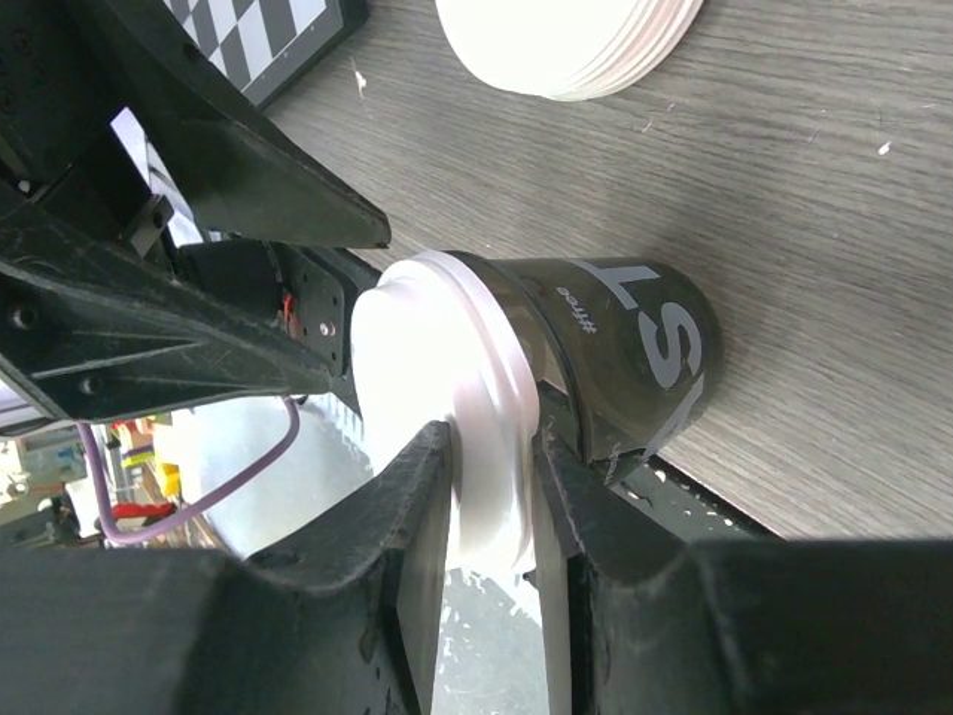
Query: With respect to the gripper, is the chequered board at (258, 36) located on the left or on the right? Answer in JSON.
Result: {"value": "left"}
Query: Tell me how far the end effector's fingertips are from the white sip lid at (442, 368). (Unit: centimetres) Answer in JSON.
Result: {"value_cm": 2.1}
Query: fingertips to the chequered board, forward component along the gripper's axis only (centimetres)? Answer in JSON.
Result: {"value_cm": 31.4}
